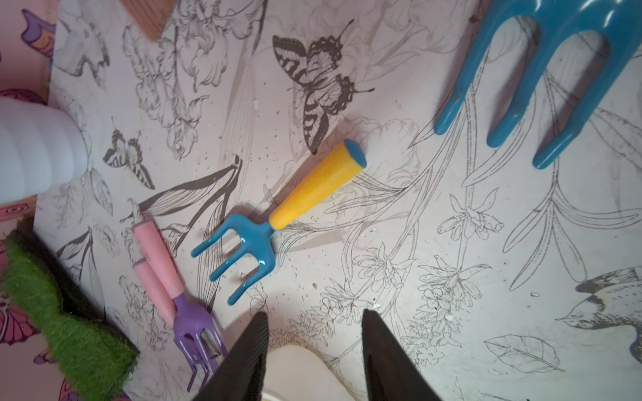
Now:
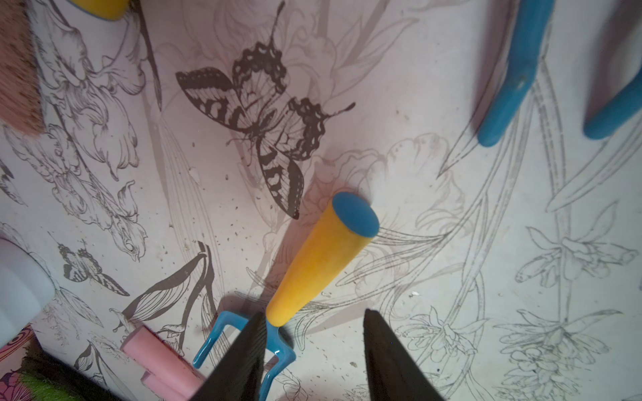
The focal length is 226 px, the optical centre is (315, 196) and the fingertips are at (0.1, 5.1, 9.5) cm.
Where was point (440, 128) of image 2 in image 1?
[416, 118]
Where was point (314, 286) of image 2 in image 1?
[315, 194]
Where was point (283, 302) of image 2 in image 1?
[287, 206]
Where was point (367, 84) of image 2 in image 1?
[384, 80]
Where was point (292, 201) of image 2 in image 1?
[315, 141]
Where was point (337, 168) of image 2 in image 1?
[351, 126]
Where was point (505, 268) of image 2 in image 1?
[433, 221]
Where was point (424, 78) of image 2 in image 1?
[415, 86]
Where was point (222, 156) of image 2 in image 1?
[281, 97]
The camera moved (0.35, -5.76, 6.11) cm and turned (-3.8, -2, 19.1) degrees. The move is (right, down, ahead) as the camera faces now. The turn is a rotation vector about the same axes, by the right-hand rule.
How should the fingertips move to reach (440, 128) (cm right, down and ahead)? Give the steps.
Same point in image 1: (416, 118)
Lens distortion: small
With the camera's turn undone = (416, 118) rotated by (3.8, 2, -19.1) degrees = (393, 68)
Parallax in y = 68 - 128 = -60 px
Pixels from centre = 68 - 196 = -128 px
Depth = (focal length * move down - pixels from centre * move ahead) / parallax = (226 * (-5.76) - (-128) * 6.11) / (-60) = (-1301.76 - (-782.08)) / (-60) = -519.68 / (-60) = 8.7 cm
Right of the camera ≈ 4.8 cm
Down from the camera ≈ -2.4 cm
Offset = (right, down, depth) - fingertips = (4.8, -2.4, 8.7) - (0.1, 5.1, 9.5) = (4.7, -7.5, -0.8) cm
Would closing now pinch that exact spot? no
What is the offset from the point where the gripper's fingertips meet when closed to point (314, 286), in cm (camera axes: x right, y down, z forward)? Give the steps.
Same point in image 1: (315, 194)
Lens distortion: small
With the camera's turn undone = (315, 194) rotated by (3.8, 2, -19.1) degrees = (320, 178)
Parallax in y = 178 - 286 = -108 px
Pixels from centre = 178 - 196 = -18 px
Depth = (focal length * move down - pixels from centre * move ahead) / parallax = (226 * (-5.76) - (-18) * 6.11) / (-108) = (-1301.76 - (-109.98)) / (-108) = -1191.78 / (-108) = 11.0 cm
Right of the camera ≈ 0.0 cm
Down from the camera ≈ 4.1 cm
Offset = (right, down, depth) - fingertips = (0.0, 4.1, 11.0) - (0.1, 5.1, 9.5) = (-0.1, -1.0, 1.5) cm
Would closing now pinch that exact spot? no
